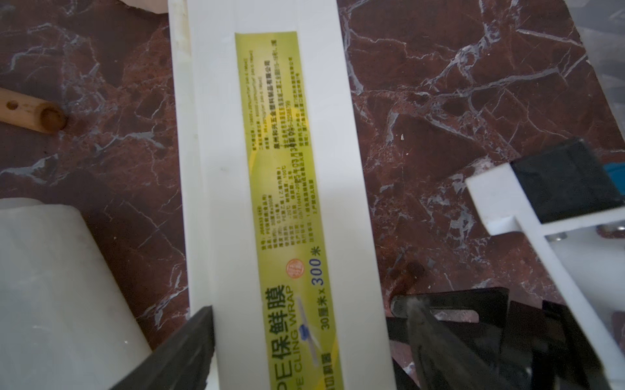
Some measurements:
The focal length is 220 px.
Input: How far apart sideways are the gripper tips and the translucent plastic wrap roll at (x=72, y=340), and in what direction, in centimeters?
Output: Something like 13.3 cm to the left.
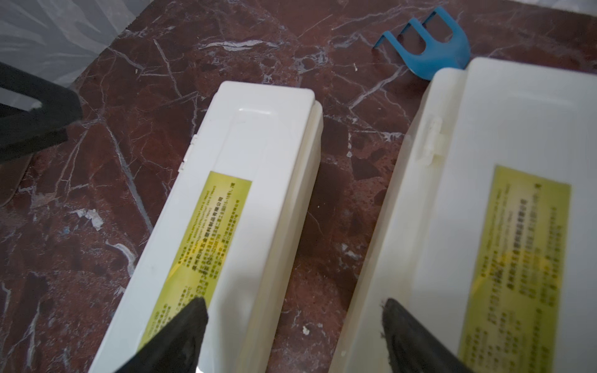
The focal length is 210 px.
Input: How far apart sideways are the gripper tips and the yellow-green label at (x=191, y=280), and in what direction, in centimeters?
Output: Something like 5.5 cm to the left.
